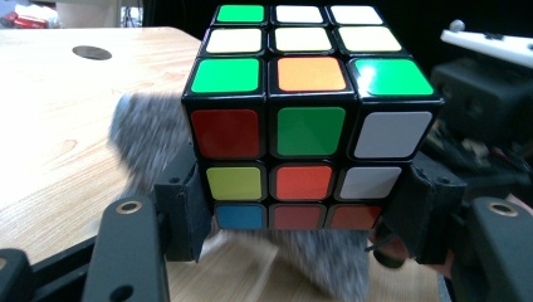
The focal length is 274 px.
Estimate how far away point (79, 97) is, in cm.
30.3
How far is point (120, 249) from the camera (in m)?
0.056
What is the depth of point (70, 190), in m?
0.210
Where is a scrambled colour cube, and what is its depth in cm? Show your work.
Pixel: (306, 113)
Opposite edges: (187, 117), (434, 117)
Size in the image = 434 - 187 = 247 px
Real size ≈ 6.1 cm
Depth = focal length · real size / size in the image = 274 · 6.1 / 247 = 6.8 cm
